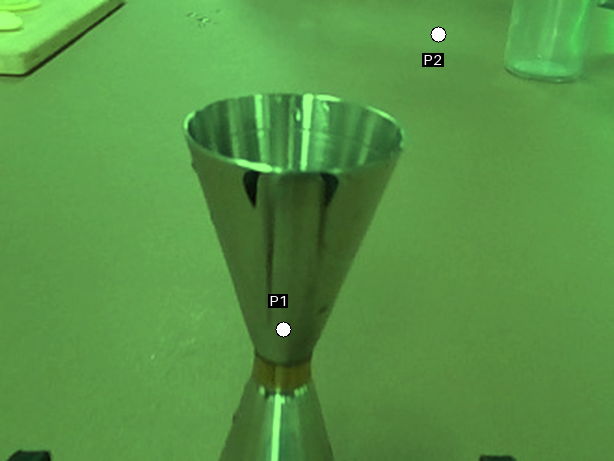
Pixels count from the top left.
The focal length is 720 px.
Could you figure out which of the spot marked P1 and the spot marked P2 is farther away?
The spot marked P2, it's more distant.

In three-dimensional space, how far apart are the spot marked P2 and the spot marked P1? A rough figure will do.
About 0.70 m.

